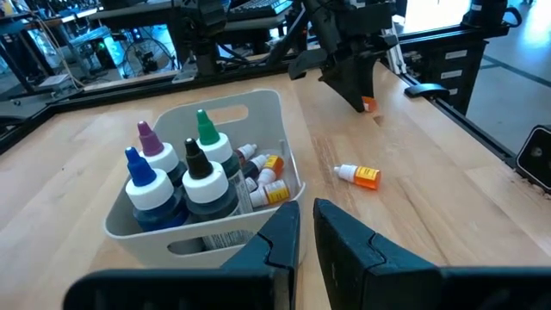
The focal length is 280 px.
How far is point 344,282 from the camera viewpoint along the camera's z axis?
0.071 metres

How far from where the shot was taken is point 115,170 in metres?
0.388

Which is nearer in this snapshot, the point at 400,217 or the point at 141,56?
the point at 400,217

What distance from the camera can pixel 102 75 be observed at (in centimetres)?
375.0

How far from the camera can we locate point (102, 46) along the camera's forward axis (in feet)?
12.755

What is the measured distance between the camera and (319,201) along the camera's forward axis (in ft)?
0.341

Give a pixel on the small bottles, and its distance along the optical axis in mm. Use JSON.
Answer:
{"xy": [263, 176], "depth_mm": 296}

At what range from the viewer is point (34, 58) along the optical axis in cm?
347.3

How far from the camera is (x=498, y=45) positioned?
2577mm

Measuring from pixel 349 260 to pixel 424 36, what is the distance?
2.216 feet

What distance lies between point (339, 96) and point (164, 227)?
14.45 inches

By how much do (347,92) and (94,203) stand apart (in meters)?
0.364

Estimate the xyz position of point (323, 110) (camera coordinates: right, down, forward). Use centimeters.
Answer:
(7.1, -7.4, 43.7)

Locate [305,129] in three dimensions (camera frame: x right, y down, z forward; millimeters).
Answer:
(39, -40, 398)

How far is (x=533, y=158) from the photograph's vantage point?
24.7 centimetres

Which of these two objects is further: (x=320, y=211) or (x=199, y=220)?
(x=199, y=220)

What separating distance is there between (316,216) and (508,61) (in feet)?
9.793

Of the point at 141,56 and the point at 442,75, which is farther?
the point at 141,56
